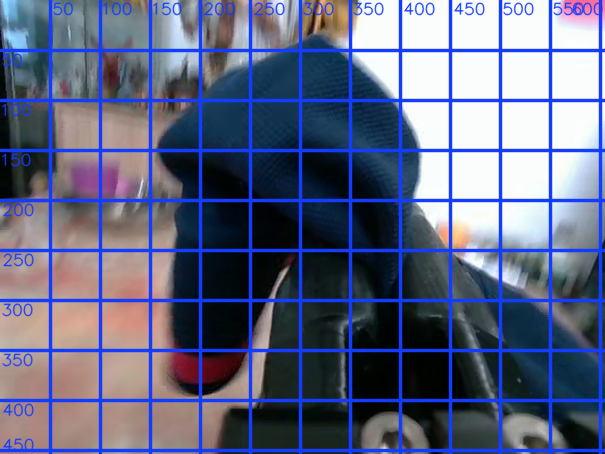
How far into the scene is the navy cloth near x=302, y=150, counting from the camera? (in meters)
Roughly 0.058 m
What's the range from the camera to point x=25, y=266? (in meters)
Roughly 0.440 m
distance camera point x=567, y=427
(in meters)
Roughly 0.058 m
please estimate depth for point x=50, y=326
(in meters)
Roughly 0.338 m
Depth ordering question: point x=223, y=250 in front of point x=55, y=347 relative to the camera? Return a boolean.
True
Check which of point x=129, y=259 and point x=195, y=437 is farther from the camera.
Point x=129, y=259
